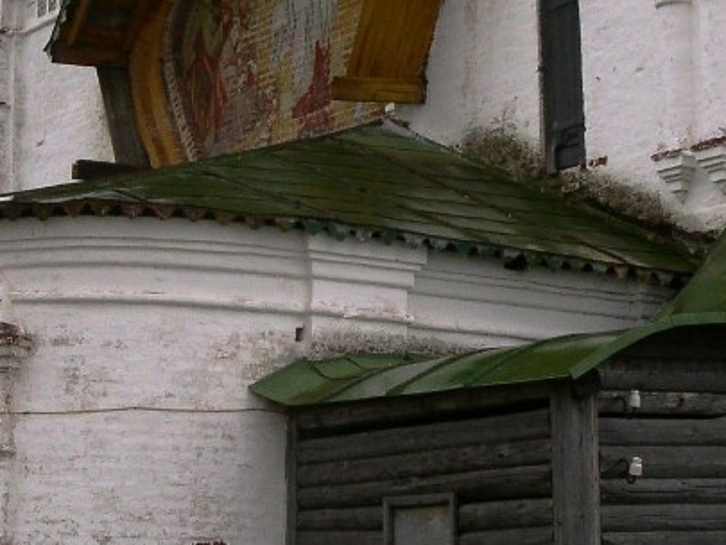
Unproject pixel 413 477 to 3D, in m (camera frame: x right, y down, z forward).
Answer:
(0.24, 0.97, 9.59)

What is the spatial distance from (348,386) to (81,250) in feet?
5.08

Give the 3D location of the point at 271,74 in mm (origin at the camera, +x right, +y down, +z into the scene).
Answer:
(-671, -1453, 14716)

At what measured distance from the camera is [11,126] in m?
18.4

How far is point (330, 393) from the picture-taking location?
10.1m

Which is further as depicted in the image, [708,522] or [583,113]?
[583,113]

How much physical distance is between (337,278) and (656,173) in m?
2.41

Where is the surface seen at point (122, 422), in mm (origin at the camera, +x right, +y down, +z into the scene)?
(-1219, 759, 10208)

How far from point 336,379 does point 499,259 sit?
4.29ft

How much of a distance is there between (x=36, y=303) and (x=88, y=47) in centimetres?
576

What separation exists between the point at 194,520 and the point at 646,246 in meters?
3.30

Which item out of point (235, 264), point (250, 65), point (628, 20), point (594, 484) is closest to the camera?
point (594, 484)

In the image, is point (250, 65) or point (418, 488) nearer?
point (418, 488)

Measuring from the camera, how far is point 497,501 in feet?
29.6

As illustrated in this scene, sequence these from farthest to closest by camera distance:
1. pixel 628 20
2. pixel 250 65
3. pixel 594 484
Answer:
pixel 250 65 > pixel 628 20 > pixel 594 484

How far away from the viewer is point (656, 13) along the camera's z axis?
12.2m

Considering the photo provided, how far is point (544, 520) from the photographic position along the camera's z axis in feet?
28.6

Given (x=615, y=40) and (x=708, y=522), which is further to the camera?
(x=615, y=40)

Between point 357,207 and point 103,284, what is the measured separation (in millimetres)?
1563

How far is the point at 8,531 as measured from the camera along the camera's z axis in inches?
396

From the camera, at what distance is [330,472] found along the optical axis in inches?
401

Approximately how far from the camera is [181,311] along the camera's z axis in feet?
34.0

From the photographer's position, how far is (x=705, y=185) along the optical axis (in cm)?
1183
